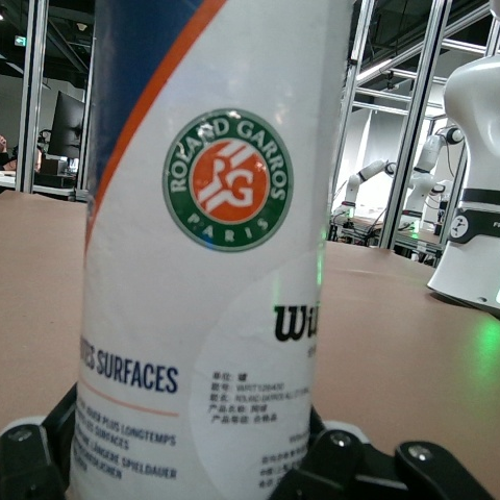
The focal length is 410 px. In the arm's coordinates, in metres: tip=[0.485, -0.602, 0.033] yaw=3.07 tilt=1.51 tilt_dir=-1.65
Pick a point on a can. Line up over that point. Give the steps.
Can: pixel (216, 96)
Going straight down, the gripper lands at: (178, 489)
Gap right in the image: about -0.005 m (measured in the arm's xy plane; from this camera angle, the point appears right of the landing spot)
Gap up in the image: about -0.061 m (measured in the arm's xy plane; from this camera angle, the point appears above the landing spot)
Image right, in the arm's axes = (cos(yaw), sin(yaw)) = (cos(3.07), sin(3.07)) = (-0.997, 0.072)
Image up, in the arm's axes = (-sin(yaw), cos(yaw)) = (-0.072, -0.997)
Move = gap right * image right + gap up * image up = -0.005 * (-0.997, 0.072) + (-0.061) * (-0.072, -0.997) = (0.009, 0.060) m
New position = tip + move = (0.485, -0.602) + (0.009, 0.060) = (0.494, -0.542) m
Length of the move = sqrt(0.009^2 + 0.060^2) = 0.061 m
Lined up before moving (within 0.02 m)? 0.061 >= 0.02, so no
